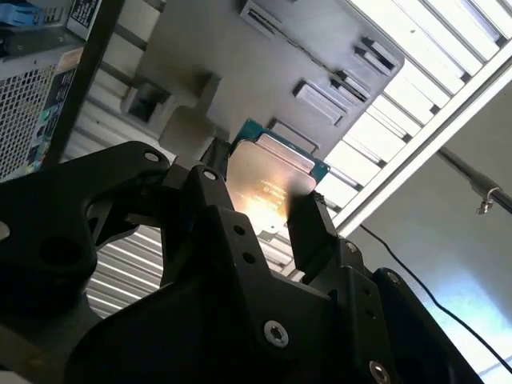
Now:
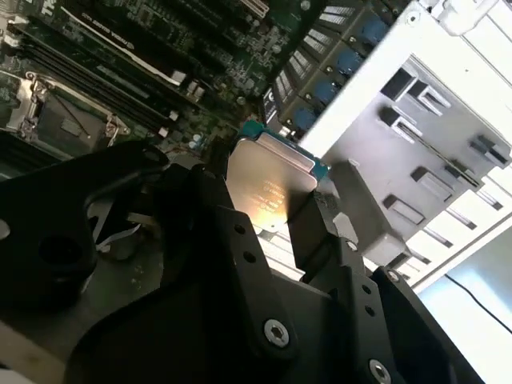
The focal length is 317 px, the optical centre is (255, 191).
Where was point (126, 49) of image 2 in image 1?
out of view
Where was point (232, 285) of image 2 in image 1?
on the gripper
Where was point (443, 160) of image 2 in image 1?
[327, 71]
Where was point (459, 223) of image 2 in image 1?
[364, 159]
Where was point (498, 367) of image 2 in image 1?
hidden
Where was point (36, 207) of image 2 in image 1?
on the gripper
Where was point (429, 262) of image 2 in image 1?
[338, 209]
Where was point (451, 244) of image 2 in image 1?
[360, 186]
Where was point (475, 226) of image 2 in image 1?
[384, 163]
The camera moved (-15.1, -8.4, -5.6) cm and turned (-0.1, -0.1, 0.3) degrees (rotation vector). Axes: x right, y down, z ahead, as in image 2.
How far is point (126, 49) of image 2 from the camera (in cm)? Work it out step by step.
Match in image 1: out of view, so can't triangulate
Depth ≈ 22.2 cm
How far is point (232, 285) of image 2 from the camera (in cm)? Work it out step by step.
Match in image 1: it moves with the camera, so can't triangulate
Depth ≈ 6.9 cm
